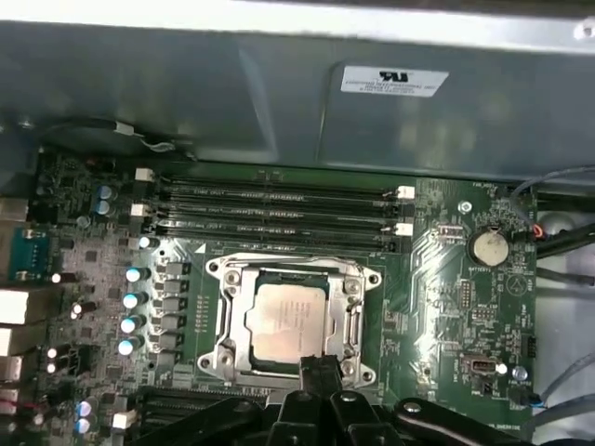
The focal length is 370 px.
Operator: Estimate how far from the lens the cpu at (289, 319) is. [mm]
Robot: 207 mm
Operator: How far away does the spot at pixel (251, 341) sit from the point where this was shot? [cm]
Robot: 20.8 cm
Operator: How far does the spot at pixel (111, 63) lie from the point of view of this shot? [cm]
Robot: 11.5 cm
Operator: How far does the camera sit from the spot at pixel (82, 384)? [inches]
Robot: 8.4 in
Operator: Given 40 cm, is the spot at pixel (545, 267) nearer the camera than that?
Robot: Yes
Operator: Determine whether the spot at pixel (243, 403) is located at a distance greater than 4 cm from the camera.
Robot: Yes
